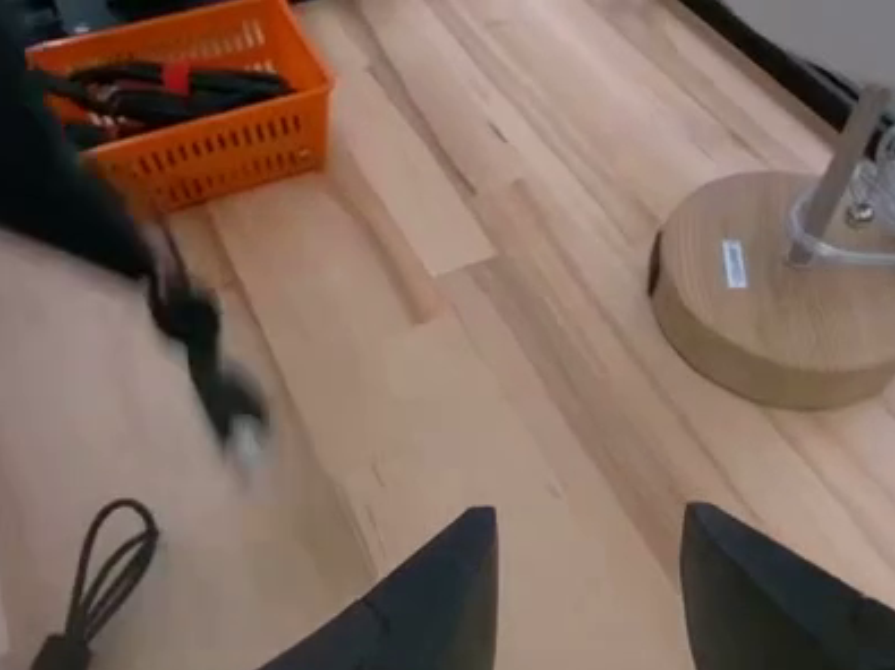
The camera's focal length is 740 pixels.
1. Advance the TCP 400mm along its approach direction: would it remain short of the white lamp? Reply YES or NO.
NO
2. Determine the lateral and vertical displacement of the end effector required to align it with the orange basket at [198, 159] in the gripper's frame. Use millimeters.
Left by 192mm / up by 44mm
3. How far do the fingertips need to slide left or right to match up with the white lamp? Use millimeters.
Right by 115mm
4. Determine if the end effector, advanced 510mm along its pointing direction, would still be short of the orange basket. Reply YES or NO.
NO
